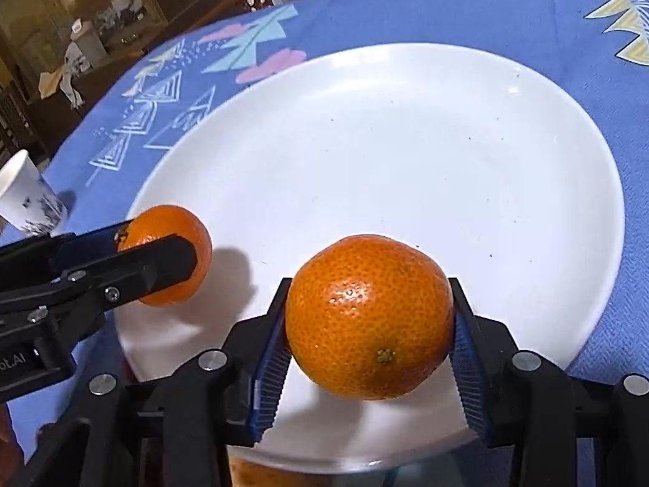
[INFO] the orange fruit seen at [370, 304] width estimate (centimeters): 4.3
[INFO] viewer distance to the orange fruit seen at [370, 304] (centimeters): 8.7
